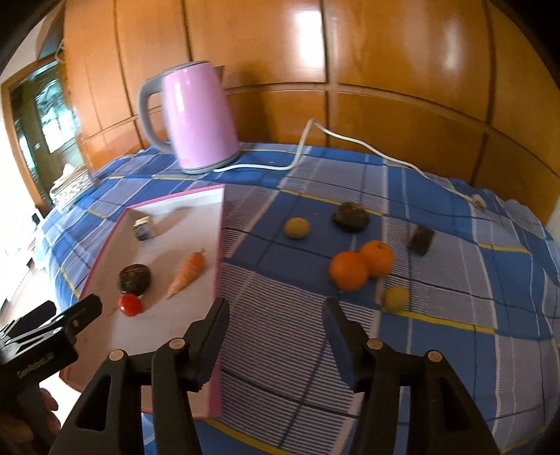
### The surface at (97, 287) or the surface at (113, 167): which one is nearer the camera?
surface at (97, 287)

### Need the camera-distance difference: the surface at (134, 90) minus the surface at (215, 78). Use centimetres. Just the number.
20.4

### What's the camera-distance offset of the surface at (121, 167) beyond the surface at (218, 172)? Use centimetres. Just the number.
20.8

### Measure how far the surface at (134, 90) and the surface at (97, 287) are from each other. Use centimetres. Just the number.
77.6

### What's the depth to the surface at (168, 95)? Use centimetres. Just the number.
30.8

